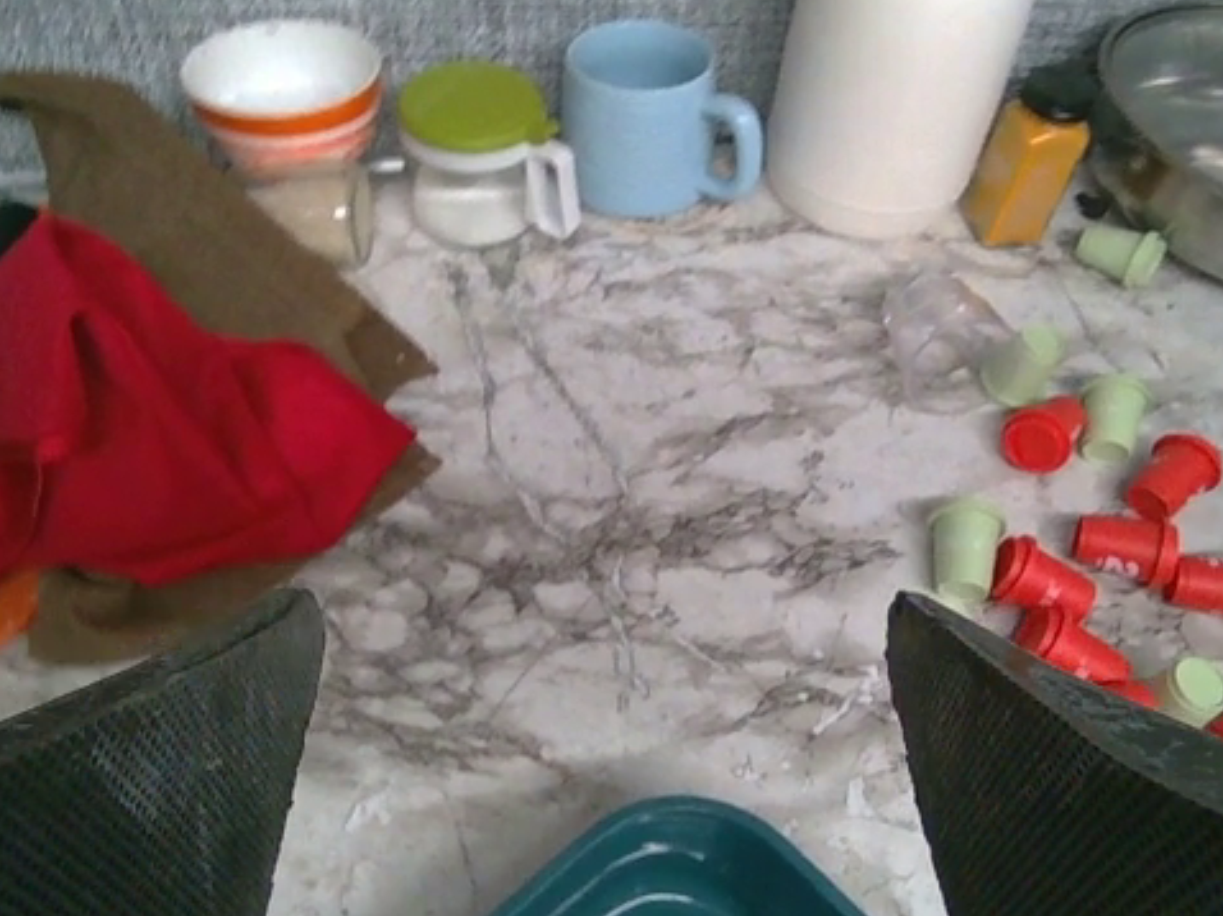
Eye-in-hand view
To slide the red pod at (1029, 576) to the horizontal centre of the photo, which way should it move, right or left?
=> Left
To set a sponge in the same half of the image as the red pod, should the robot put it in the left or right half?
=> Right
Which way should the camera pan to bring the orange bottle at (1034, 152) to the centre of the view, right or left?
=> Right
